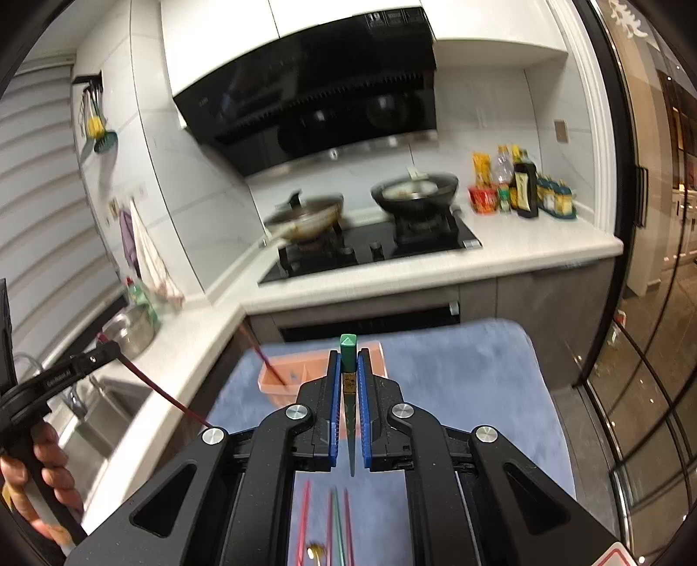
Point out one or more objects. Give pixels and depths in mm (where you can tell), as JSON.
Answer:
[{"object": "blue mat", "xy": [471, 375], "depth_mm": 452}, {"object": "green chopstick", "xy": [347, 348]}]

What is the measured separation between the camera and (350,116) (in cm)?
88.3

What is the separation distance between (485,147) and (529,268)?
0.680 meters

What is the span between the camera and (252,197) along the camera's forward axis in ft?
4.043

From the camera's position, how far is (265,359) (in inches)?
16.09

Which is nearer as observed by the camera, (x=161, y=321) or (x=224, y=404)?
(x=224, y=404)

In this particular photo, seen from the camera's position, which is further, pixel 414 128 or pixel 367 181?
pixel 367 181

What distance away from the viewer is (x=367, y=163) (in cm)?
110.0

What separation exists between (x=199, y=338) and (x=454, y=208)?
1.128m

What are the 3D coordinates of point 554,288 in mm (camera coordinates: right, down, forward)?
(647, -12, 678)

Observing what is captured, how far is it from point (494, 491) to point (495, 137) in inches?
52.17

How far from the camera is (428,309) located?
0.777 meters

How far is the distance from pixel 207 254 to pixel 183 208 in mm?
195

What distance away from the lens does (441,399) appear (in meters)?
0.430

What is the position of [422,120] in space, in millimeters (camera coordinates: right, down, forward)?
(284, -679, 880)

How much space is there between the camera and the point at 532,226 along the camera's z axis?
0.785m

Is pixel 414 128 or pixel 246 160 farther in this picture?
pixel 246 160

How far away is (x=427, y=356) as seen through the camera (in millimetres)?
526
